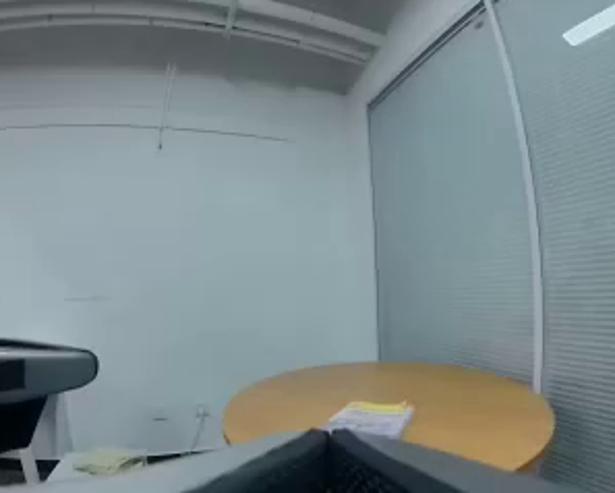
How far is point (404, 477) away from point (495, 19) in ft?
5.628

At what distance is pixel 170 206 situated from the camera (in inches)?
76.29

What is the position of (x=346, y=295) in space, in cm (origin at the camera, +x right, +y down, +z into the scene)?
(27.2, 33.8, 214.0)

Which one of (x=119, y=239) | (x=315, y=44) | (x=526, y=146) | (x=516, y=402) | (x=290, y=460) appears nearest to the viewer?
(x=290, y=460)

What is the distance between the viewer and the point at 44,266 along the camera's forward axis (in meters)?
1.653

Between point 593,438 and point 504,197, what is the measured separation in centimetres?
94.7

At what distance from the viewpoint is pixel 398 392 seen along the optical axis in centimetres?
94.4

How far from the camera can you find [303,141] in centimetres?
227.3

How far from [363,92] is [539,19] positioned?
1.421 metres

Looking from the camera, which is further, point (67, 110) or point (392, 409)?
point (67, 110)

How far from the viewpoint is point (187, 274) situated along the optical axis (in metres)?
1.893

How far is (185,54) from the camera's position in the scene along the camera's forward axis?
2.152 metres

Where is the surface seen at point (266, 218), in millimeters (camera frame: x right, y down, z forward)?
(-276, -188, 2089)

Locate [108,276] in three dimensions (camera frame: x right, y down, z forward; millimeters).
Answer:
(-1222, 164, 1761)

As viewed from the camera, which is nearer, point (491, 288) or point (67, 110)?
point (491, 288)

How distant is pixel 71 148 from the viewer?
71.48 inches

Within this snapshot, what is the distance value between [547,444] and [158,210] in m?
2.150

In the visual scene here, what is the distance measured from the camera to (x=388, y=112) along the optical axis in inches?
76.73

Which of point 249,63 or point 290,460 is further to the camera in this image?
point 249,63

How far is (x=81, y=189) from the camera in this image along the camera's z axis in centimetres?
179.9

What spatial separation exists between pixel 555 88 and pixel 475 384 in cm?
112.3

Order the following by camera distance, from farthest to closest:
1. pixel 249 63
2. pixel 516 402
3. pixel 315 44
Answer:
pixel 249 63 > pixel 315 44 > pixel 516 402

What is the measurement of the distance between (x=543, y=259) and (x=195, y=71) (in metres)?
2.460
